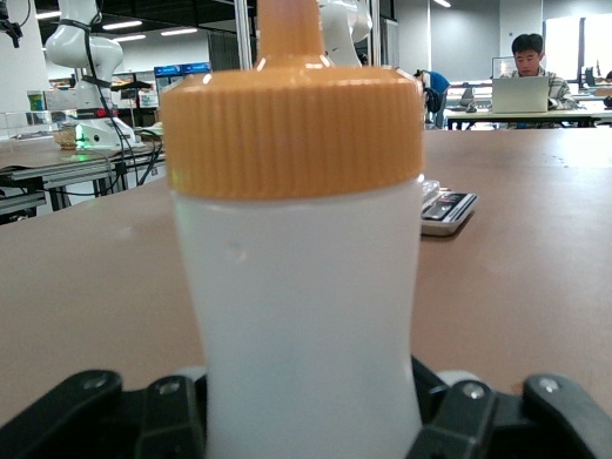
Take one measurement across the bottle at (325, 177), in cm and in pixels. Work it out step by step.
Actual size ≈ 4.5 cm
Endpoints: (168, 177), (421, 177)
Size in pixels = 421 - 168 = 253 px
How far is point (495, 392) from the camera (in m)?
0.109
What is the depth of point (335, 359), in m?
0.077
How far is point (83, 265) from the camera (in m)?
0.461
